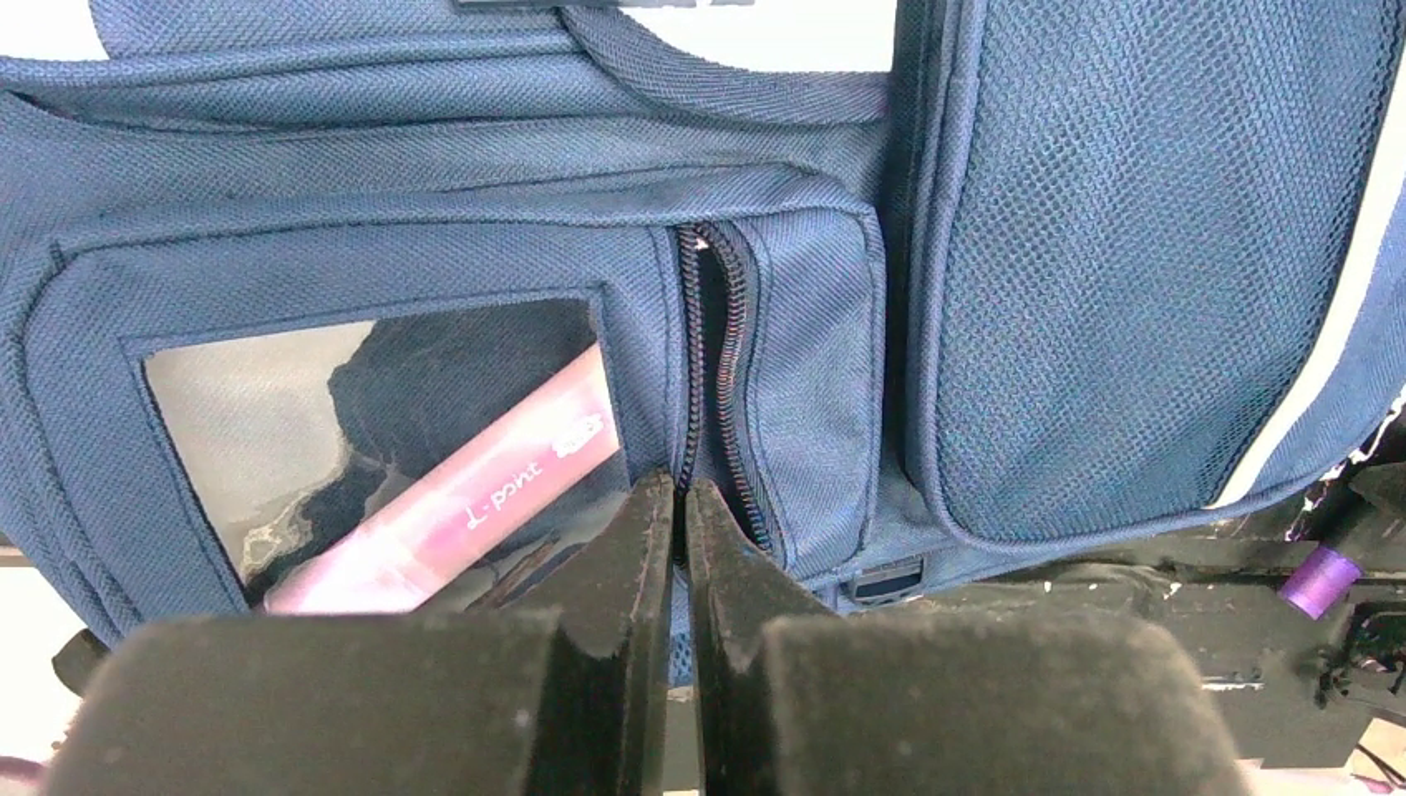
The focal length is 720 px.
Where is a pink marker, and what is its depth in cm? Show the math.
Pixel: (421, 539)
Edges: (430, 475), (487, 552)
Span in pixels = √((487 − 430)² + (552 − 475)²) = 96 px
Real span ≈ 2.1 cm
Distance = focal length × real span ÷ span in pixels = 720 × 2.1 ÷ 96 = 15.8 cm
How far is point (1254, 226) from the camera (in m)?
0.157
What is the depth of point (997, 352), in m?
0.166
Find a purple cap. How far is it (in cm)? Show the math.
Pixel: (1320, 581)
Edges: (1297, 608), (1343, 556)
Span in pixels = √((1343 − 1297)² + (608 − 556)²) = 69 px
Real span ≈ 3.6 cm
Distance = focal length × real span ÷ span in pixels = 720 × 3.6 ÷ 69 = 37.6 cm
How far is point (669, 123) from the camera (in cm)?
15.3
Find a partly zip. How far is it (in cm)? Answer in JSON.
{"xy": [710, 236], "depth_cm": 15.2}
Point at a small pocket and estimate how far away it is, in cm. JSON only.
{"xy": [1149, 148], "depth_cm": 14.9}
